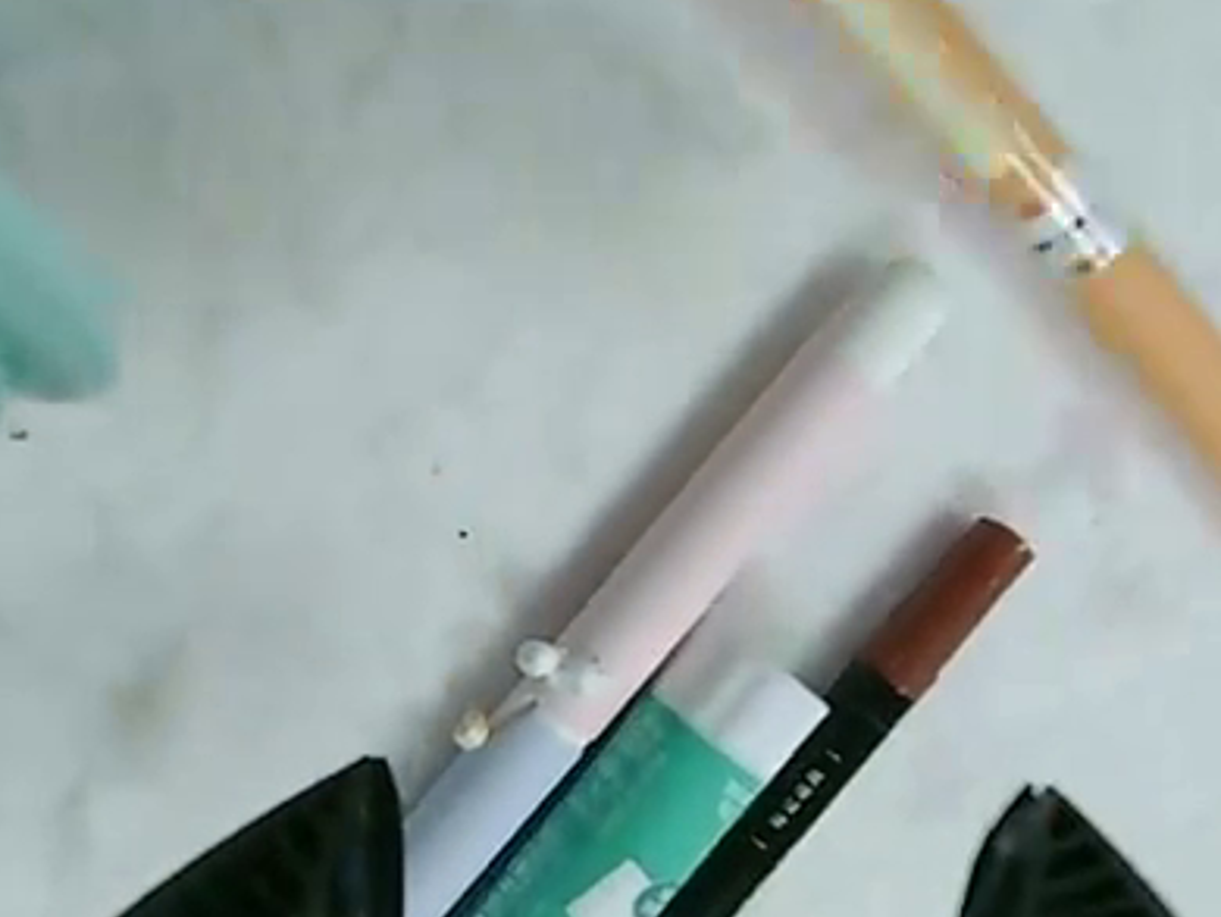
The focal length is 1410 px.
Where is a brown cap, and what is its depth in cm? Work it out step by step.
Position in the image: (943, 608)
Endpoints: (886, 681), (1007, 529)
Span in the image = sqrt((1007 - 886)^2 + (681 - 529)^2) = 194 px
Real span: about 2.5 cm
Depth = focal length * real span / span in the image = 1410 * 2.5 / 194 = 18.2 cm
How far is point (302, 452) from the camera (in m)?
0.174
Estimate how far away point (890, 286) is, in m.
0.179
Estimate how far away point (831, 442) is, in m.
0.183
